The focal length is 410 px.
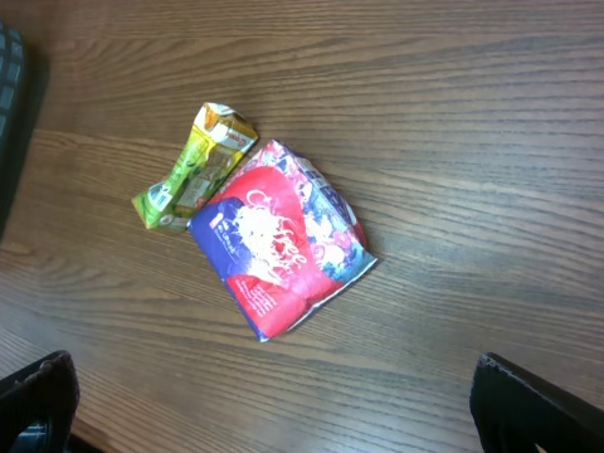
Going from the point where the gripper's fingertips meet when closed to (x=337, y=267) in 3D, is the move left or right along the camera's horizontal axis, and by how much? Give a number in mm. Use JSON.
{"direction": "right", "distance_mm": 35}

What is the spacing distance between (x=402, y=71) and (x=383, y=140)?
63 mm

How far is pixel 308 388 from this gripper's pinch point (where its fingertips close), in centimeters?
30.6

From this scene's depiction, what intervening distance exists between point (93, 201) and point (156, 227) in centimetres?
15.5

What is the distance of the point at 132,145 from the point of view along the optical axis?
0.473m

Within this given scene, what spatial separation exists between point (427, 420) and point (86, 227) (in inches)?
17.02

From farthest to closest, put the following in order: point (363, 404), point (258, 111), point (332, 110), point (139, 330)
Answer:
point (139, 330) > point (258, 111) > point (332, 110) > point (363, 404)

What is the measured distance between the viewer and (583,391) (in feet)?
1.007

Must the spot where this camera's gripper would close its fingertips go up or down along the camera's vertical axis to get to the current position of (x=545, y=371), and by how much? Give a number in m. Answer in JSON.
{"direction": "down", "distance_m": 0.074}

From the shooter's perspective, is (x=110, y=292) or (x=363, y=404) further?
(x=110, y=292)

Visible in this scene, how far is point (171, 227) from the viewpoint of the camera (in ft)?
1.330

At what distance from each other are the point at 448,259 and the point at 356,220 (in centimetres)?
8.3

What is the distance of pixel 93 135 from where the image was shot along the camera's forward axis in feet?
1.632

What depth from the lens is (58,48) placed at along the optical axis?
532 mm

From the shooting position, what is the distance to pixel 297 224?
32.6 centimetres

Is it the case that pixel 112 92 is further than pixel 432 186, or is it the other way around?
pixel 112 92

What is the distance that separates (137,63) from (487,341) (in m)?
0.473

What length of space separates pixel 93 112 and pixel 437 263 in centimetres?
44.4

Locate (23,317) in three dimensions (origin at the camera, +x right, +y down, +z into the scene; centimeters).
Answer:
(-37.8, 12.4, 52.4)

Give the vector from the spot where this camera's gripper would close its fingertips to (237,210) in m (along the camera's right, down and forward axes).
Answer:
(-0.048, -0.048, 0.251)

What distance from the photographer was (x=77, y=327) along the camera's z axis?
1.596 feet

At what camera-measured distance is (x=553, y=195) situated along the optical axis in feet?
1.053

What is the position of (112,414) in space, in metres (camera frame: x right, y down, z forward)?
(-0.221, 0.220, 0.459)

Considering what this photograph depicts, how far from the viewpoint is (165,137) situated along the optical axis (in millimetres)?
456

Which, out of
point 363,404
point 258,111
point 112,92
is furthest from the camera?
point 112,92

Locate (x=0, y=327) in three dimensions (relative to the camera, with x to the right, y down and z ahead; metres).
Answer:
(-0.424, 0.143, 0.539)

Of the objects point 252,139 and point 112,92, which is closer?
point 252,139
